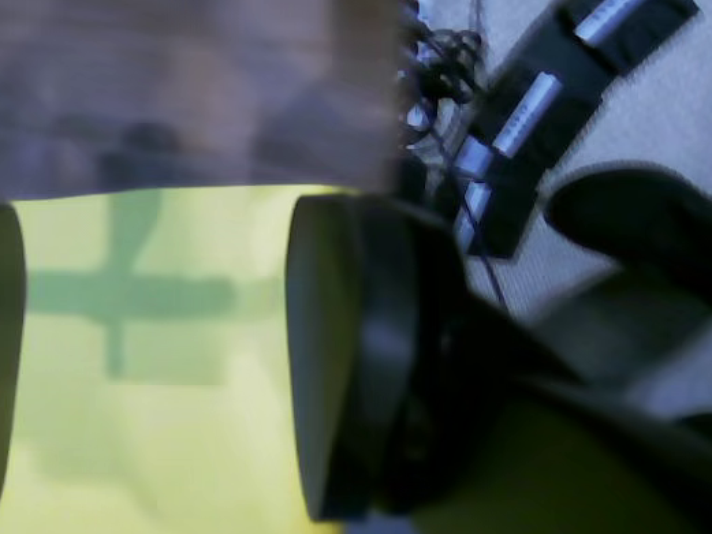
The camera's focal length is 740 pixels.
Question: whether pixel (215, 172) is farther from the viewer than pixel (269, 372)
Return a boolean.
Answer: false

Question: whether pixel (93, 303) is farther from the viewer than pixel (166, 500)
Return a boolean.
Answer: false

Question: whether pixel (64, 130) is farther from the viewer than pixel (248, 481)
Return a boolean.
Answer: false

Question: Compute the depth of pixel (138, 291) in camera coordinates.
Answer: 19.5cm

Question: How far do you reckon pixel (269, 372) is from pixel (215, 172)?
Answer: 6.5cm

Question: What is the true 3D distance from pixel (248, 481) to pixel (138, 291)?
Answer: 7.6cm

